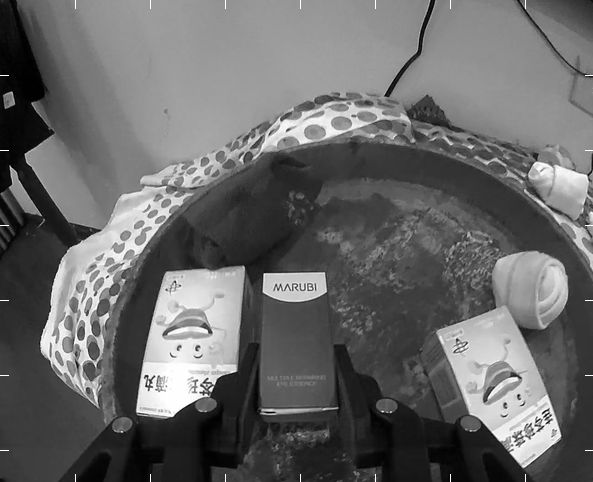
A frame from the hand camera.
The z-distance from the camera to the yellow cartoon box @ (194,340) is 0.12 metres.
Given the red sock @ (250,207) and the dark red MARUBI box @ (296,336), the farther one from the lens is the red sock.
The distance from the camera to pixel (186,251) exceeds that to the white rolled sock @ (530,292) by 0.06 metres.
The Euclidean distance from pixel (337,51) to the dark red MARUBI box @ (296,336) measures 0.41 metres.
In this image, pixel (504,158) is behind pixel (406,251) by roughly 0.10 metres.
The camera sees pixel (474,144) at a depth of 0.32 metres.
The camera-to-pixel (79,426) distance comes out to 0.59 metres.
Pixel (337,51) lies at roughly 0.35 metres from the camera.
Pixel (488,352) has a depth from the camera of 0.11 metres.
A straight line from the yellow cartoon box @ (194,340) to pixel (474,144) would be 0.39 metres long.
